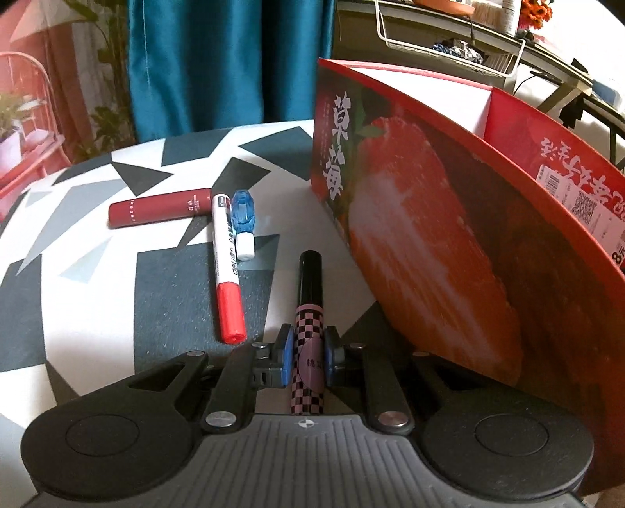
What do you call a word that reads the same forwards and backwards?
A word that reads the same in both directions is called a palindrome.
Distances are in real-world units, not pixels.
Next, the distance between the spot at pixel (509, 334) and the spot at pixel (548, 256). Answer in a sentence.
The distance is about 3.2 cm.
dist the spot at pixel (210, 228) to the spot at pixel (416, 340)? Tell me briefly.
Estimated: 17.5 cm.
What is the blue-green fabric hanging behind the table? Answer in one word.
Curtain
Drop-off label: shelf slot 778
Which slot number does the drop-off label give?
The drop-off label gives slot 778.
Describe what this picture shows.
A robot gripper is over a table with a geometric pattern, where several pens or markers lie beside a large red box with a strawberry printed on it.
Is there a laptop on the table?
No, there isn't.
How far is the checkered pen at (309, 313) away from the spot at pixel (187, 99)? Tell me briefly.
roughly 38.8 cm
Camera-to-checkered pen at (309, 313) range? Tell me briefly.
About 14.9 cm.
